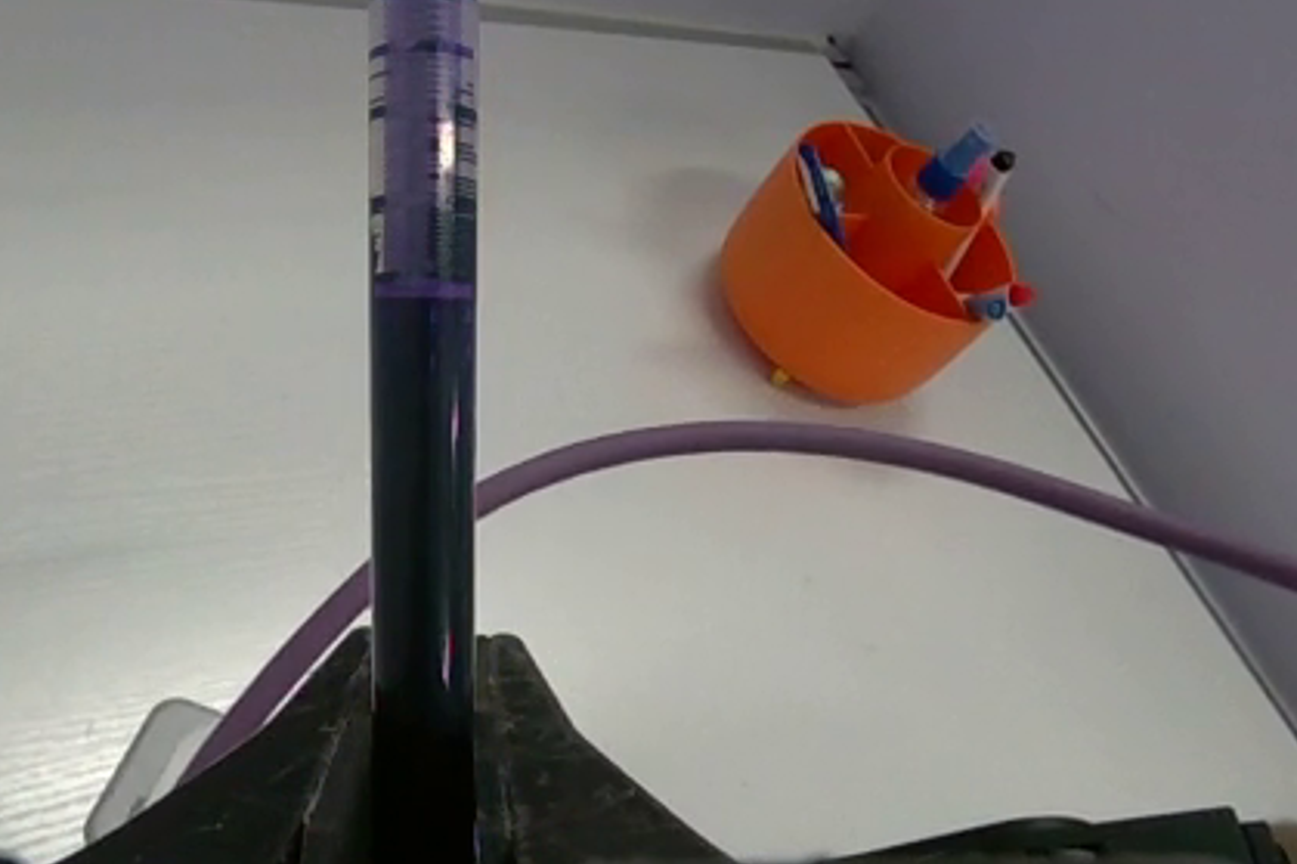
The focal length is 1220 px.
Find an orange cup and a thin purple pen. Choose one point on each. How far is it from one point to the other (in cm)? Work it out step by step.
Orange cup: at (831, 326), depth ≈ 63.7 cm
Thin purple pen: at (422, 351), depth ≈ 10.5 cm
Difference in the image plane ≈ 20.8 cm
Depth difference = 63.7 − 10.5 = 53.2 cm
Distance = √(difference in the image plane² + depth difference²) = √(20.8² + 53.2²) = 57.1 cm
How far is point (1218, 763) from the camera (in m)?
0.67
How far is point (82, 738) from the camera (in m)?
0.42
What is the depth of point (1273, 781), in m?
0.68
